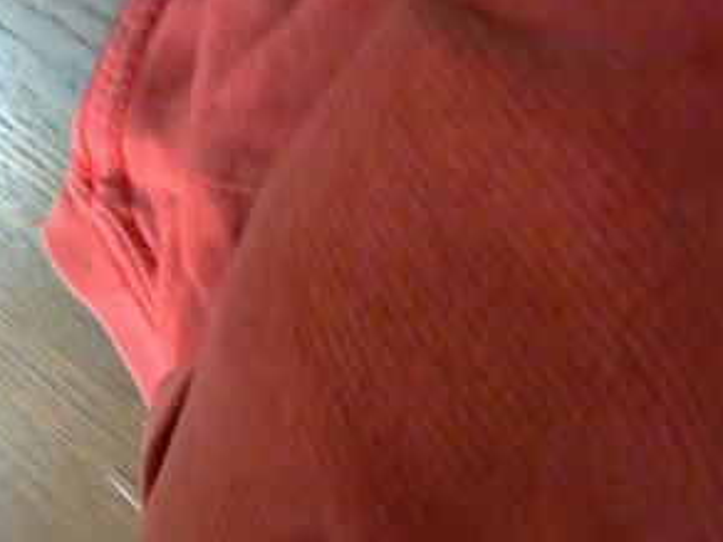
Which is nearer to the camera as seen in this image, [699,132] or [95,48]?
[699,132]

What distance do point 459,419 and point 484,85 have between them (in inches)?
1.08

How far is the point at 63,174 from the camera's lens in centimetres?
15.8

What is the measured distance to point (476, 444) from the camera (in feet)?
0.227

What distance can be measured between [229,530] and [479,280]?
1.18 inches

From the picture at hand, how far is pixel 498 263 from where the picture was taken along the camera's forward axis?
68 mm

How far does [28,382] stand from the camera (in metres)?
0.182

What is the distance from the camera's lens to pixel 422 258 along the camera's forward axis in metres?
0.069

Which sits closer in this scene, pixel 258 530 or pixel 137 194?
pixel 258 530

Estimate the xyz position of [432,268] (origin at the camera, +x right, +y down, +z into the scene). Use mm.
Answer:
(5, 0, 69)

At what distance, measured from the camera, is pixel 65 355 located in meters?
0.174

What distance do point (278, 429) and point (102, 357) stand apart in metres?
0.114

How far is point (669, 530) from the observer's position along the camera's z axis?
0.072 meters

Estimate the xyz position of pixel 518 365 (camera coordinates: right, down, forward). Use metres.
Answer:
(0.012, 0.008, 0.069)

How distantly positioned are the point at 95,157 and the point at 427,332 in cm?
9.6

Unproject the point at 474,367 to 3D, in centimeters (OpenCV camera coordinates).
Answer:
(0.9, 0.8, 6.9)

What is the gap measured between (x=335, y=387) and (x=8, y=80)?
0.121m

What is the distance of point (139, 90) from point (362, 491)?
0.095 meters

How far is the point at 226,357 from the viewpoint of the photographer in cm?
7.3

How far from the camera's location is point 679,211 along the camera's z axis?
0.069m

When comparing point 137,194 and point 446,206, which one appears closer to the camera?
point 446,206
